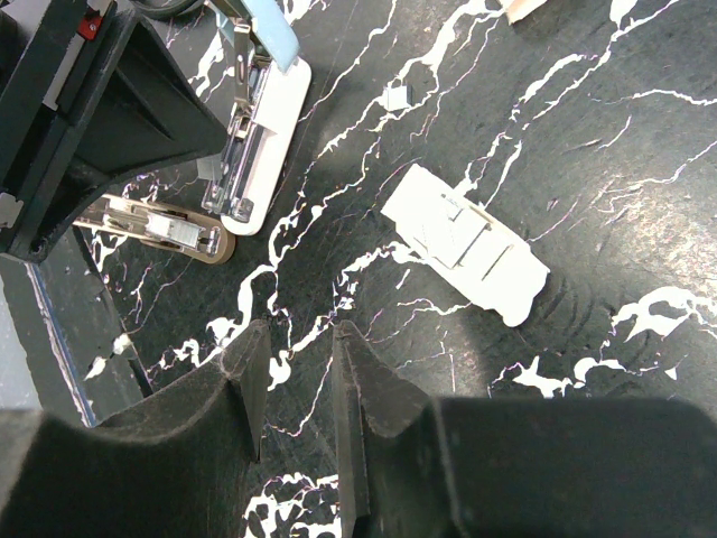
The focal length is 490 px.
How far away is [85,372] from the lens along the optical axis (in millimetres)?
369

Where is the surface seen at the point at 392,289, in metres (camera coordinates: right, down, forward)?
(0.016, 0.010, 0.241)

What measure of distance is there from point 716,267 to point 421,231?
11.0 cm

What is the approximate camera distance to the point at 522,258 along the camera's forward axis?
0.206 metres

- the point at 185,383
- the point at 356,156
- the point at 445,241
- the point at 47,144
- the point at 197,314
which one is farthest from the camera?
the point at 197,314

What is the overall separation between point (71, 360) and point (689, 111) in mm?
427

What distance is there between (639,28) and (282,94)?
166mm

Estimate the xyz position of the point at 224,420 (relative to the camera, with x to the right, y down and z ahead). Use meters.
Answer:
(-0.024, 0.027, 0.084)

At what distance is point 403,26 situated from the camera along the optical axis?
0.247 m

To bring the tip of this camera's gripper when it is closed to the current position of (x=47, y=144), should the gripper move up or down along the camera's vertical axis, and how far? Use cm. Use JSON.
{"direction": "up", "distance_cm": 6.0}

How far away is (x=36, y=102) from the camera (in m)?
0.143

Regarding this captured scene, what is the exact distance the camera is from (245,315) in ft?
0.944

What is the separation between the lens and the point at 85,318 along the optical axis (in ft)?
1.226

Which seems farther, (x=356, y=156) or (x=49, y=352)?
(x=49, y=352)

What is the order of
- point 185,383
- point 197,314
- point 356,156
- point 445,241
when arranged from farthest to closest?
1. point 197,314
2. point 356,156
3. point 445,241
4. point 185,383

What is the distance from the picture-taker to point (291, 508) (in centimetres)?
26.3

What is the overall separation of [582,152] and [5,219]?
0.686 feet

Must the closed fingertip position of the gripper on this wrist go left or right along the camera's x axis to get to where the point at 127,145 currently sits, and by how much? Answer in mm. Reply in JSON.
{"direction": "left", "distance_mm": 76}

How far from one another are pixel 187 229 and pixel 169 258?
0.143ft

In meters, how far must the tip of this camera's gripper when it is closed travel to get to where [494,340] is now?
0.104

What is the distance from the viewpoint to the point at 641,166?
0.636 feet

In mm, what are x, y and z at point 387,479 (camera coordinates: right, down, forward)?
(3, 22, 51)

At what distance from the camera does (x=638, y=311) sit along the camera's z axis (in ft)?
0.627

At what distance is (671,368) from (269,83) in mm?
224

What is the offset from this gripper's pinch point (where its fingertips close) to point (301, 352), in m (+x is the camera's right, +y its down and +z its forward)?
(-0.013, 0.027, 0.118)

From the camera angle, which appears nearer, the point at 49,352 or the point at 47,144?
the point at 47,144

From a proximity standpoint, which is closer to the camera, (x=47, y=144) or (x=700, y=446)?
(x=700, y=446)
